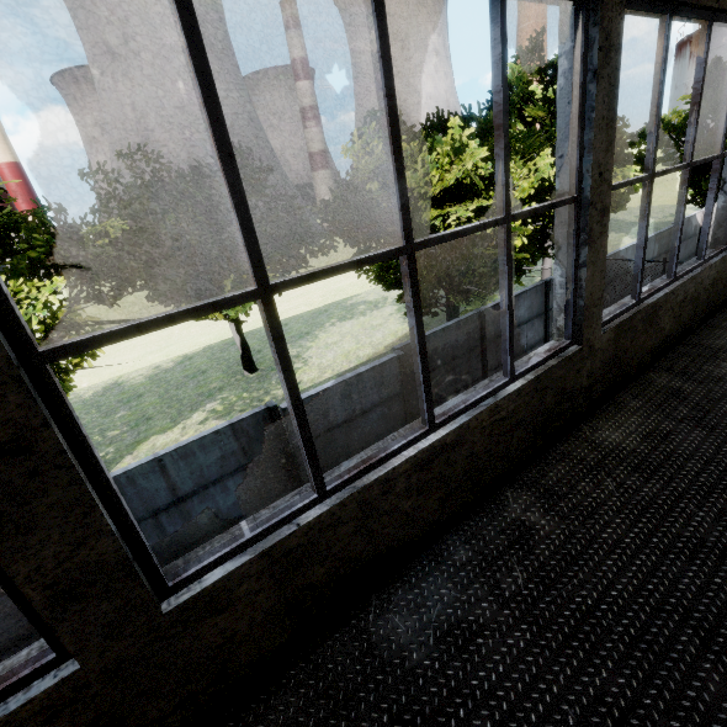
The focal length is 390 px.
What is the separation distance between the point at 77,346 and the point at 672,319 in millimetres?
5961

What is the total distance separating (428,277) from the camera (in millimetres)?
12287

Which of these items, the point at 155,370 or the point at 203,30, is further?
the point at 203,30

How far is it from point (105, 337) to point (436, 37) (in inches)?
4053

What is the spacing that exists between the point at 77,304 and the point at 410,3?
94.3 metres

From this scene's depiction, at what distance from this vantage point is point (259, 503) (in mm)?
7659

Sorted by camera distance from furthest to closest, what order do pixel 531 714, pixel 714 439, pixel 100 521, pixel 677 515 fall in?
pixel 714 439, pixel 677 515, pixel 531 714, pixel 100 521

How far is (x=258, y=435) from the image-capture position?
729cm

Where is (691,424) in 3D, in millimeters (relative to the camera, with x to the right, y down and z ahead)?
(3198, 595, 3770)

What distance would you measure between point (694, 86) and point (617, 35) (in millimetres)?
1953

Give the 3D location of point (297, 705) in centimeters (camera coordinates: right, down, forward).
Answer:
(-38, 196, 227)

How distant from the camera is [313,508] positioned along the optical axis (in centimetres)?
238

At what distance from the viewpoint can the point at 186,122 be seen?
57.1 metres

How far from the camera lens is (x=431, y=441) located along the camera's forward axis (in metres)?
2.77

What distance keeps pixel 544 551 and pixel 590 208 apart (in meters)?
2.72

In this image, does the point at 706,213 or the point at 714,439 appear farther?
the point at 706,213

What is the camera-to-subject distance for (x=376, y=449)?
2803 millimetres

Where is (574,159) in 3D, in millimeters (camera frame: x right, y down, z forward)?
(1669, -1609, 3077)

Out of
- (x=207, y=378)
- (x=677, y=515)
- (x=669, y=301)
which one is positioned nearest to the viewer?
(x=677, y=515)

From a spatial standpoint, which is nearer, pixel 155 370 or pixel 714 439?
pixel 714 439

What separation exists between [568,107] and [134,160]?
585 inches

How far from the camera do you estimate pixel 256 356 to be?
20.8m

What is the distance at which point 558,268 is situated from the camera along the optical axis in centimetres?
358
